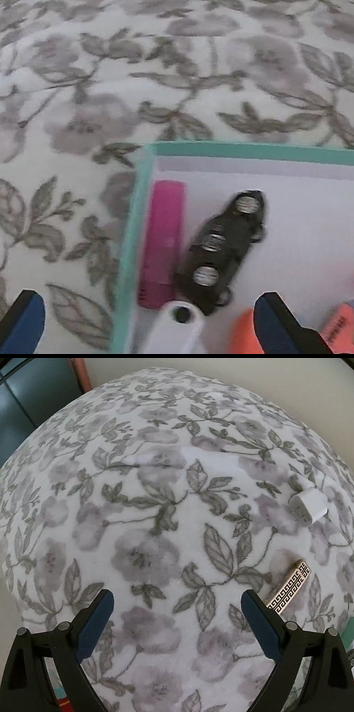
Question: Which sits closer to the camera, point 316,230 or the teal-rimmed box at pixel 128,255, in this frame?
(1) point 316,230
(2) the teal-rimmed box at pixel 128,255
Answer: 2

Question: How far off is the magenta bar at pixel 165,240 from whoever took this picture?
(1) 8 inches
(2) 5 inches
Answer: 1

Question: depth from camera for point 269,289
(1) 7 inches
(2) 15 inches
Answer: 1

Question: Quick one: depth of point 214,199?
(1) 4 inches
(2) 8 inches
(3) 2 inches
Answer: 2

